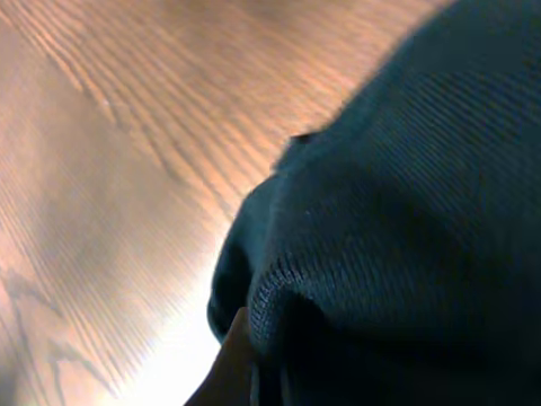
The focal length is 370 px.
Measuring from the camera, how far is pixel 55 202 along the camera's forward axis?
0.363 metres

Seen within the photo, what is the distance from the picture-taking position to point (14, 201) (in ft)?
1.294

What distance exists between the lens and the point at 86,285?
33.7 centimetres

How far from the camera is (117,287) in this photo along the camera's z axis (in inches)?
12.59

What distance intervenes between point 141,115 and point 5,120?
211 mm

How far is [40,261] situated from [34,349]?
0.088m

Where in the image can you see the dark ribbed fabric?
(450, 214)

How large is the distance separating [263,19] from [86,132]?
20.2cm

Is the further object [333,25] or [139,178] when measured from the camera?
[139,178]

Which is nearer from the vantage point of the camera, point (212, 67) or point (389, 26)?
point (389, 26)

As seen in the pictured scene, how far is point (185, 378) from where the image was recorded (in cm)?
28.3

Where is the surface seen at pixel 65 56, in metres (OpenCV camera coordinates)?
(-0.211, -0.150, 0.370)

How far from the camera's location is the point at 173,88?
1.005 ft

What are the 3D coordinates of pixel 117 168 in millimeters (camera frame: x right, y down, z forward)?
(-138, -31, 329)

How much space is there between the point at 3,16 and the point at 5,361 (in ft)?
1.290

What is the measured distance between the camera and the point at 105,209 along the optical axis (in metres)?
0.333

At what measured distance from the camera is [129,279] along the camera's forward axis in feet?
1.032

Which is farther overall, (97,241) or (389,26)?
(97,241)
